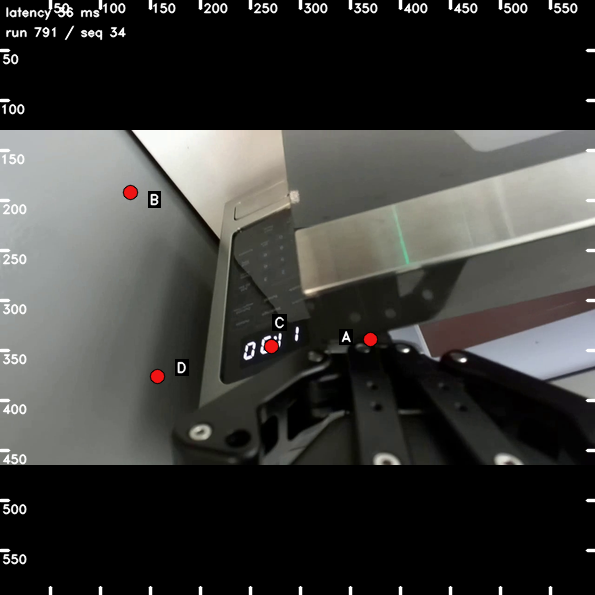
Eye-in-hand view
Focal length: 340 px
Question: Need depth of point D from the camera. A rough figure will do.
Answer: 27 cm.

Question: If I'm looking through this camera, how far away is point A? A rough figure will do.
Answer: 14 cm.

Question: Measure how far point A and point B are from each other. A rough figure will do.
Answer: 28 cm.

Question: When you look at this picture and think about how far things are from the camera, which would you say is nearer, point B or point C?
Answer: Point C.

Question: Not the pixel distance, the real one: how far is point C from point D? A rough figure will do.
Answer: 11 cm.

